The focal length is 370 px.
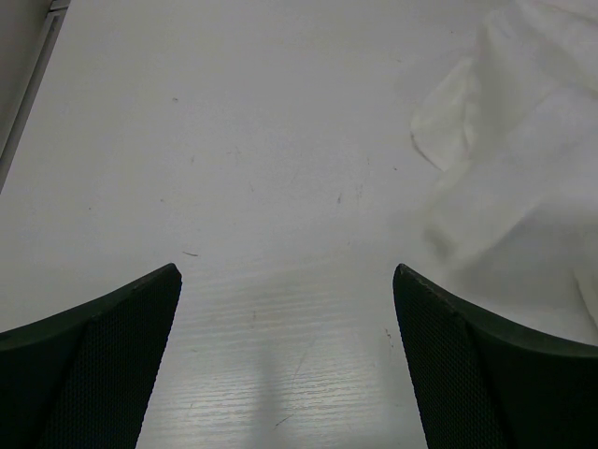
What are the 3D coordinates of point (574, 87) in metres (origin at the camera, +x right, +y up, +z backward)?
(0.209, 0.107, -0.275)

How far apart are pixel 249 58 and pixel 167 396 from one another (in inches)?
11.72

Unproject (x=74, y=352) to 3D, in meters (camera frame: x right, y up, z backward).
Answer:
(-0.049, -0.027, -0.079)

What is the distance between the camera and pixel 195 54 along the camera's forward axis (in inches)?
14.41

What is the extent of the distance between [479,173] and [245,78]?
0.22 m

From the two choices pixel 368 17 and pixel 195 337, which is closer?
pixel 195 337

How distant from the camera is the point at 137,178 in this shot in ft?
0.98

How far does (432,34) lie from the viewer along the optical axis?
1.102 ft

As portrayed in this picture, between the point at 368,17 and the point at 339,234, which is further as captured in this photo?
the point at 368,17

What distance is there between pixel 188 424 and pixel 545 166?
0.28 metres

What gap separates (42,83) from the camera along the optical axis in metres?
0.38

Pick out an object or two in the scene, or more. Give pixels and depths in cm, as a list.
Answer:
- rail (33,75): 39.4 cm
- clothing (523,187): 24.9 cm

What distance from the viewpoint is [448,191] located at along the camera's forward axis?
0.838ft

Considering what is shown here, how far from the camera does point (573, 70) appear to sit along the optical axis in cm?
29.1

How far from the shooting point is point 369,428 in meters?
0.19

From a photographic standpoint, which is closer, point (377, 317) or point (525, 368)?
point (525, 368)

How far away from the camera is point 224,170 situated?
0.29 metres

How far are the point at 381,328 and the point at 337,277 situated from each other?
0.04 m
